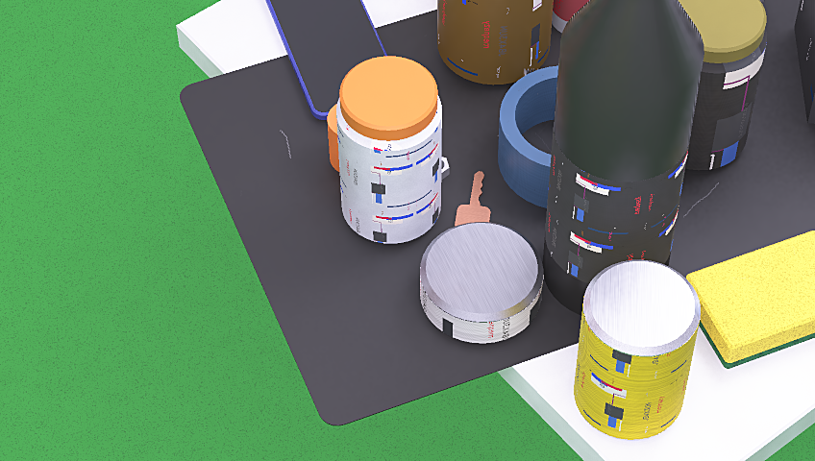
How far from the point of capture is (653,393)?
1.244 m

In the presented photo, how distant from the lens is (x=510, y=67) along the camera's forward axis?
1461 mm

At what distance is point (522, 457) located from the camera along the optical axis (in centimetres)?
201.4

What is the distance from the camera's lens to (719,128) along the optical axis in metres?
1.386

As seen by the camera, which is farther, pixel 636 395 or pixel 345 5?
pixel 345 5

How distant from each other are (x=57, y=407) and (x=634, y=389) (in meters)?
0.969

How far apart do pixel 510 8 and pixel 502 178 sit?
0.124 metres

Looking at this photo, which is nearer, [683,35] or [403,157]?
[683,35]

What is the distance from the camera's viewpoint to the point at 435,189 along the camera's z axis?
4.482ft

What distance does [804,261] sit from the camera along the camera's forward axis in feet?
4.415

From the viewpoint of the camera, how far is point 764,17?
1342 millimetres

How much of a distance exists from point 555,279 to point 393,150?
5.87 inches

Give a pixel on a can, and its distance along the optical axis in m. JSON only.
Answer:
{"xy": [635, 349], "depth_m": 1.208}

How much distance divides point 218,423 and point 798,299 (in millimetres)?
867

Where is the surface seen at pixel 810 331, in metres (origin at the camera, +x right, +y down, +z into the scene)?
(0.276, 0.069, 1.330)

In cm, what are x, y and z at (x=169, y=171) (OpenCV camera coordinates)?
(-27.5, -6.8, 224.6)

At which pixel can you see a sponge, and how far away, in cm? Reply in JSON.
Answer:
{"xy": [758, 301], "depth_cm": 132.6}

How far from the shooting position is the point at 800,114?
146.1 cm

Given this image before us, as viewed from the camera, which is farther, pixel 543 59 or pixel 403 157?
pixel 543 59
